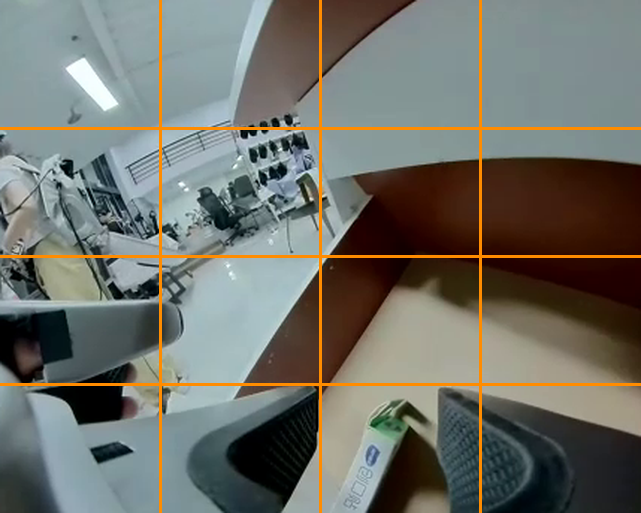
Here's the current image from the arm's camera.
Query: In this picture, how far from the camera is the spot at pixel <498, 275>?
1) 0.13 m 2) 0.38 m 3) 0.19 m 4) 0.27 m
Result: 3
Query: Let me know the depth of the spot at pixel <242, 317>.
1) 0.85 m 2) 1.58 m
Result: 2
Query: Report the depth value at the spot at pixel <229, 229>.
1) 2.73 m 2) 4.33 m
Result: 2
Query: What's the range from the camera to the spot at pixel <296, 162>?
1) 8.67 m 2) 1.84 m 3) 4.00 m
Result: 2
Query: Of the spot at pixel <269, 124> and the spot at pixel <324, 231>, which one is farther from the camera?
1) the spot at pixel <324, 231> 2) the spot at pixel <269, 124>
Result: 2
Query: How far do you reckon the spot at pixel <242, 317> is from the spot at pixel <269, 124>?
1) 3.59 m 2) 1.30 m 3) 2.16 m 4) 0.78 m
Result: 1
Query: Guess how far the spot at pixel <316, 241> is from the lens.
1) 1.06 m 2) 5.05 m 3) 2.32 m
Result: 3
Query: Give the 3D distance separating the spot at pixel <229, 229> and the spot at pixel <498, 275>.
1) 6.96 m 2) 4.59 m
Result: 2
